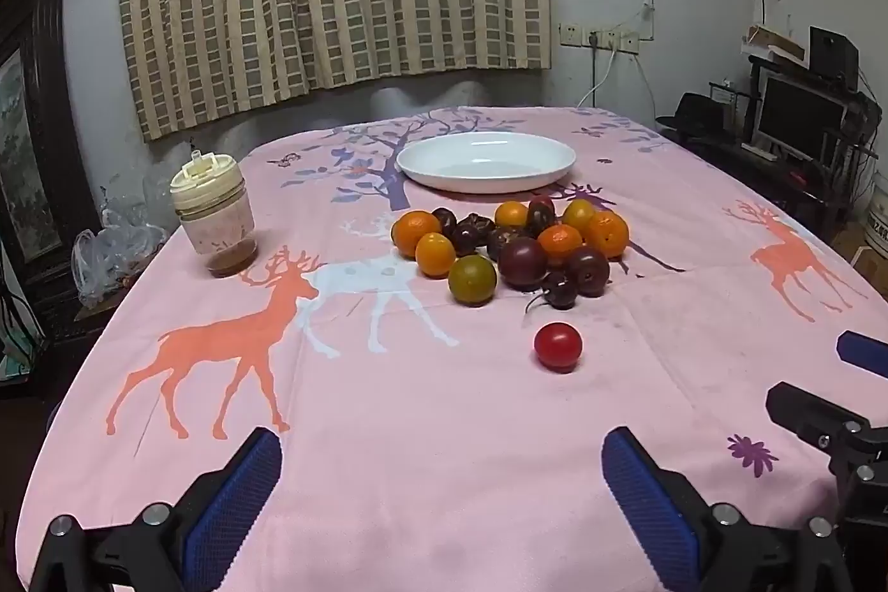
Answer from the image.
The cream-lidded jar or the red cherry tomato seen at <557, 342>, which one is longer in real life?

the cream-lidded jar

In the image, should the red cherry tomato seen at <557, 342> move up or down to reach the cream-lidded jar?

up

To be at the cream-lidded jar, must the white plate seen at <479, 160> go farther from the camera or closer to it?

closer

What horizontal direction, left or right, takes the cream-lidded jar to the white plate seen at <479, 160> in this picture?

right

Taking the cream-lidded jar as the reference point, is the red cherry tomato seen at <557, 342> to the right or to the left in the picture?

right

